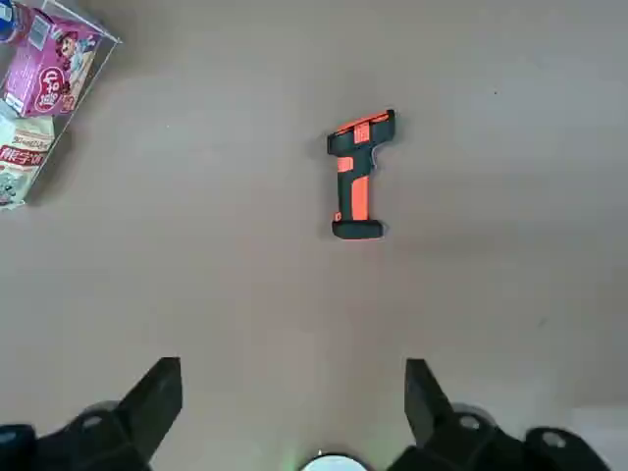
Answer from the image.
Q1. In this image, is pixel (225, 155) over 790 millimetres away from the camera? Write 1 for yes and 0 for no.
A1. 0

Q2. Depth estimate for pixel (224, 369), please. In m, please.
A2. 0.686 metres

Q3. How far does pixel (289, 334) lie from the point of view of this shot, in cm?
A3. 66.7 centimetres

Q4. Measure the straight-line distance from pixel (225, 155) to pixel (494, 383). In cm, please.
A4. 61.1 centimetres

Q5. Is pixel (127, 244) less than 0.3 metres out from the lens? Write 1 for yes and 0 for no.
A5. 0

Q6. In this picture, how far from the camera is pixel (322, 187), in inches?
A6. 24.1 inches

